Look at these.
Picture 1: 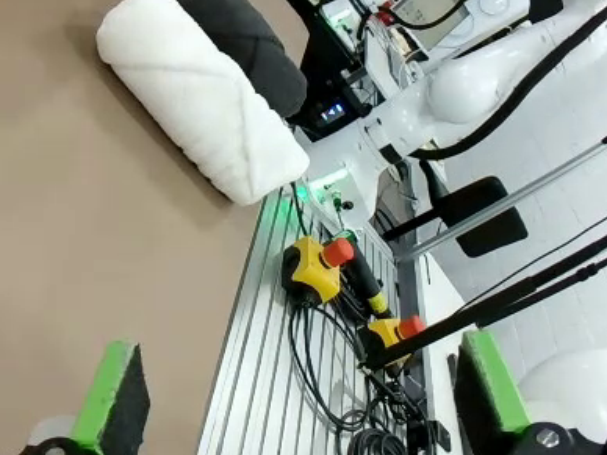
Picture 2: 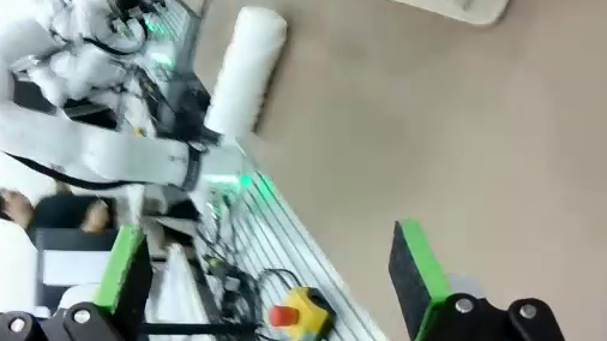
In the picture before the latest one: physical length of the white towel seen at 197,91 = 209 mm
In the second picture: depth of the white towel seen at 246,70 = 685 mm
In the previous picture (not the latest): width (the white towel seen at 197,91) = 85 mm
